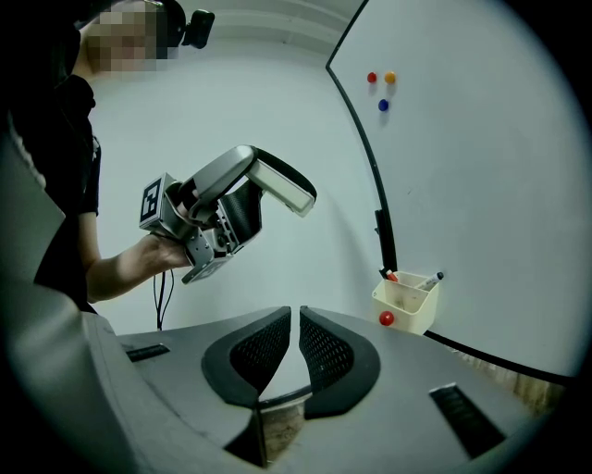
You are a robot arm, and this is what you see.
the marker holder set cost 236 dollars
I want to know how far the point at <285, 184> is from the camera. [cm] Just the number.
13.9

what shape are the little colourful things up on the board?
they look round.

closer to camera: the surface at <254, 157> or the surface at <403, 192>?
surface at <254, 157>

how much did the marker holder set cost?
236 dollars

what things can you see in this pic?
there's a person in dark clothes with a handheld gripper device, a whiteboard with some magnets, and a cream holder with markers in it.

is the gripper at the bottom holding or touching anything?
no, it looks empty

Work out how far the surface at <412, 162> is from the camera's viewpoint. [cm] Just the number.
21.7

